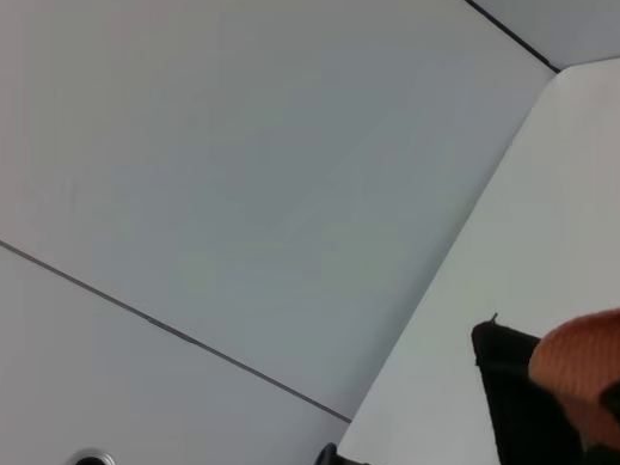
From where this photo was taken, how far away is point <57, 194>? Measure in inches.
Approx. 23.8 inches
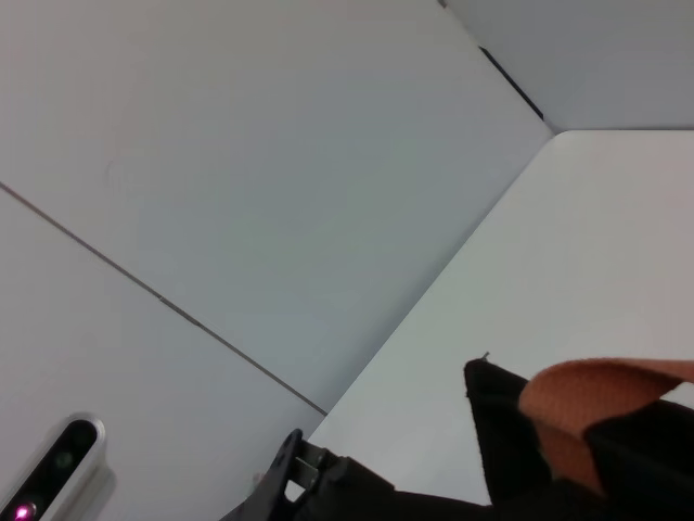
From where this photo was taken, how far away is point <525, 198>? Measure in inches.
Approx. 26.5 inches
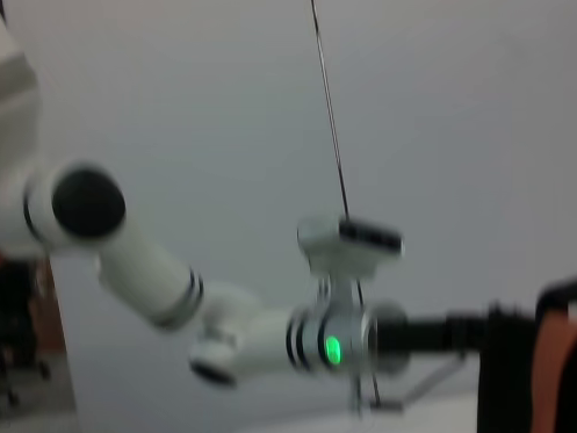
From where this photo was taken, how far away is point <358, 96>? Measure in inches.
Approx. 34.1 inches
